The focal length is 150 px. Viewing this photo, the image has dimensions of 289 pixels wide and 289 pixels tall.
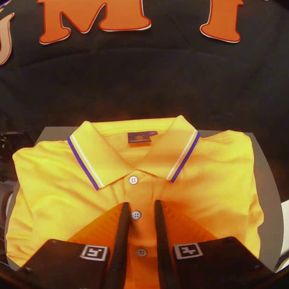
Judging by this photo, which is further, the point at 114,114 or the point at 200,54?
the point at 114,114

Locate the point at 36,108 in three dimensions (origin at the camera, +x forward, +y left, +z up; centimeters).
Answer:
(59.7, 53.0, 20.4)

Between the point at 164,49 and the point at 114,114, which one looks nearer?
the point at 164,49

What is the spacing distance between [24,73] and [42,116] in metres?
0.288

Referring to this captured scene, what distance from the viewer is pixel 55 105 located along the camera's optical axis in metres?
0.594

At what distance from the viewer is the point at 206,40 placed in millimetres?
348

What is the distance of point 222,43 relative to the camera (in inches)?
13.66

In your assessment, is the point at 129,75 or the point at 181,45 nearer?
the point at 181,45

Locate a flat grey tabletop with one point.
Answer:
(263, 191)

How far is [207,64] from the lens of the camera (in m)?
0.429

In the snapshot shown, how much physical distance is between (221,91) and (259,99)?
0.211 metres

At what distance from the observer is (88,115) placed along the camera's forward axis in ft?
2.133

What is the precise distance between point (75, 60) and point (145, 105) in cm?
33.9

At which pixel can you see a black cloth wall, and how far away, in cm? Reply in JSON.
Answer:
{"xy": [138, 84], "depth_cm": 51.9}

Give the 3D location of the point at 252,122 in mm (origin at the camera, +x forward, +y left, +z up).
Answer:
(627, -539, 130)

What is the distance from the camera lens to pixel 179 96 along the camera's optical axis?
1.815ft

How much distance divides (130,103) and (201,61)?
1.099 feet

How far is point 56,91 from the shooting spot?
52.9 centimetres

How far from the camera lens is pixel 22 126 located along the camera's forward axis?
70.0 centimetres
